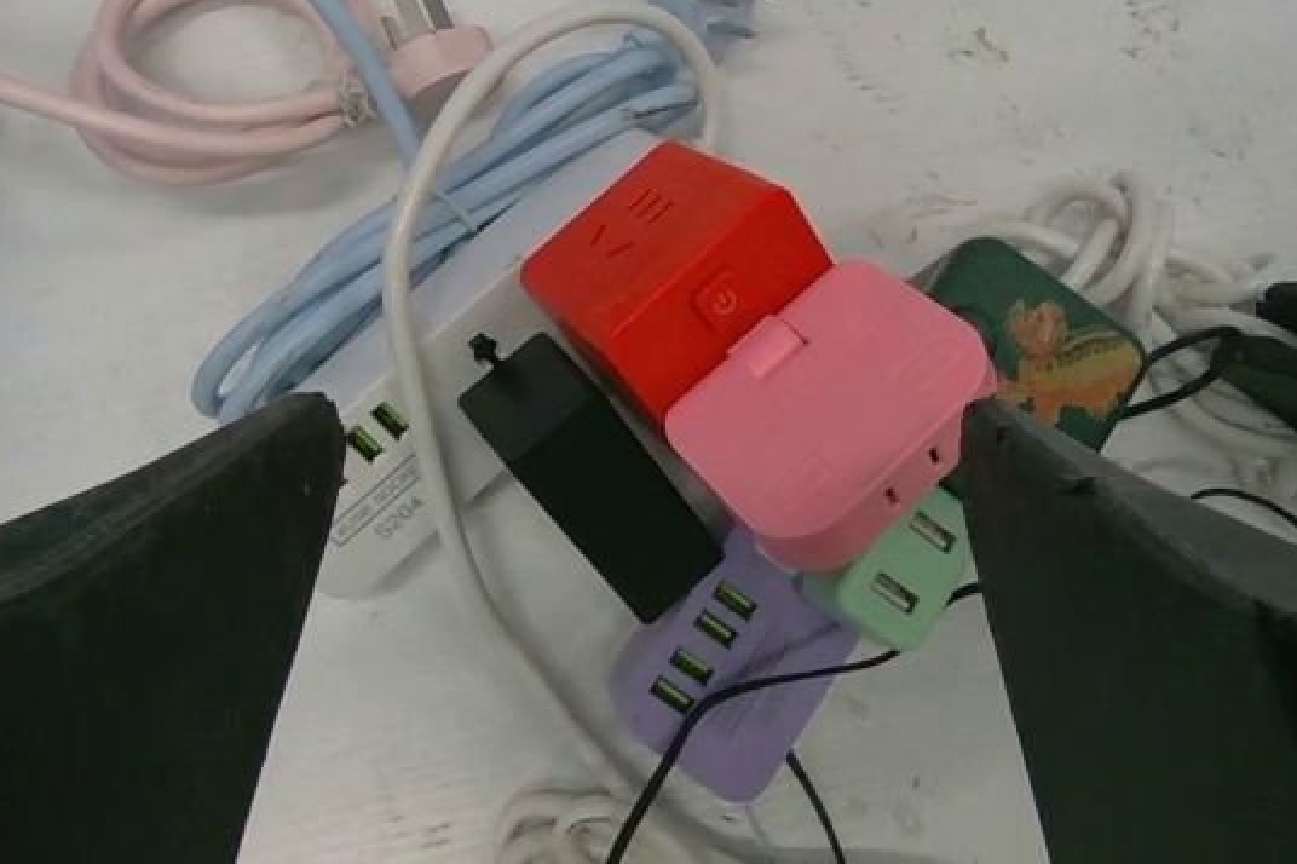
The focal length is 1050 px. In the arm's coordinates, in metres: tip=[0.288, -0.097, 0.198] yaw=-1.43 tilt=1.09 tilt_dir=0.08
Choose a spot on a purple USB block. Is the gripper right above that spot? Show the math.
Purple USB block: at (741, 632)
Going straight down, the gripper lands at: (613, 455)
Offset right in the image ≈ 0.039 m
Offset up in the image ≈ -0.047 m
Image right, in the arm's axes = (cos(yaw), sin(yaw)) = (cos(-1.43), sin(-1.43)) = (0.140, -0.990)
Image up, in the arm's axes = (-sin(yaw), cos(yaw)) = (0.990, 0.140)
Move = offset right × image right + offset up × image up = 0.039 × (0.140, -0.990) + (-0.047) × (0.990, 0.140) = (-0.041, -0.045) m
Goal = tip + move = (0.288, -0.097) + (-0.041, -0.045) = (0.247, -0.142) m
Length of the move = √((-0.041)² + (-0.045)²) = 0.061 m
Lined up (within 0.02 m)? 0.061 ≥ 0.02, so no
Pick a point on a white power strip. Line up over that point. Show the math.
White power strip: at (470, 296)
Going straight down, the gripper lands at: (613, 455)
Offset right in the image ≈ -0.039 m
Offset up in the image ≈ 0.043 m
Image right, in the arm's axes = (cos(yaw), sin(yaw)) = (cos(-1.43), sin(-1.43)) = (0.140, -0.990)
Image up, in the arm's axes = (-sin(yaw), cos(yaw)) = (0.990, 0.140)
Move = offset right × image right + offset up × image up = -0.039 × (0.140, -0.990) + 0.043 × (0.990, 0.140) = (0.037, 0.045) m
Goal = tip + move = (0.288, -0.097) + (0.037, 0.045) = (0.325, -0.052) m
Length of the move = √(0.037² + 0.045²) = 0.058 m
Lined up before the move (within 0.02 m)? 0.058 ≥ 0.02, so no
